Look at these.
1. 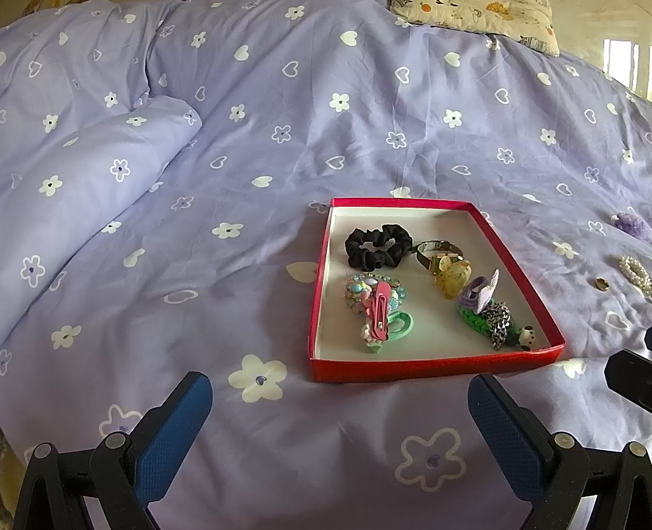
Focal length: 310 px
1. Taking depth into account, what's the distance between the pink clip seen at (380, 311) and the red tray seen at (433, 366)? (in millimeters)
Roughly 65 mm in a straight line.
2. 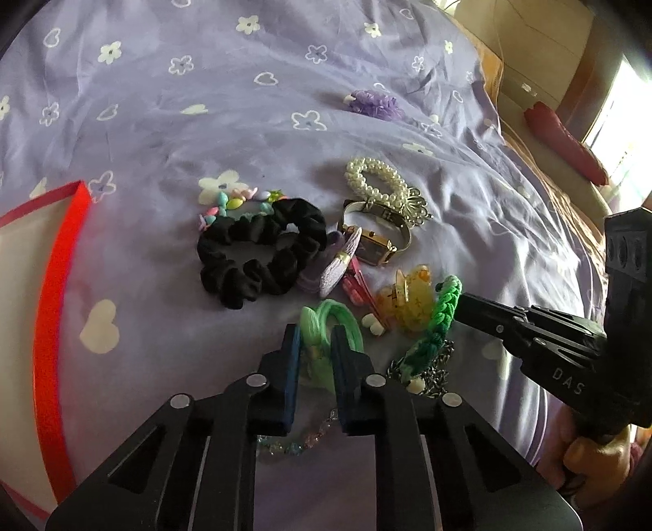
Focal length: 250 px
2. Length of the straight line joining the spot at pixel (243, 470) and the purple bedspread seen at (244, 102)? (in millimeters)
347 mm
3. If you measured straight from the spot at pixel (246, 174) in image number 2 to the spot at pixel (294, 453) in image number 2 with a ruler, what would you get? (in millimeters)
Best guess: 206 mm.
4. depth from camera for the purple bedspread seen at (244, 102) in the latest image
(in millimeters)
The camera is 263 mm from the purple bedspread seen at (244, 102) in the latest image.
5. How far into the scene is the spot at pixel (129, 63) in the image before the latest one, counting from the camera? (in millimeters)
566 mm or so.
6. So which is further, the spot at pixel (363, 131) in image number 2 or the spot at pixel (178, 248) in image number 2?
I'd go with the spot at pixel (363, 131) in image number 2.
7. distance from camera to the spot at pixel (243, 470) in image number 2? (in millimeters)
Looks like 45 mm.
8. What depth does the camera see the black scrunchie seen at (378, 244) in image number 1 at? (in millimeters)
362 mm, roughly.
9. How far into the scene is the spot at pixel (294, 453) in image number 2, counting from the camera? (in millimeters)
It's roughly 99 mm from the lens.
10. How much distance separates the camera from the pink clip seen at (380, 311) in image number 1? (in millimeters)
Depth: 244 mm.
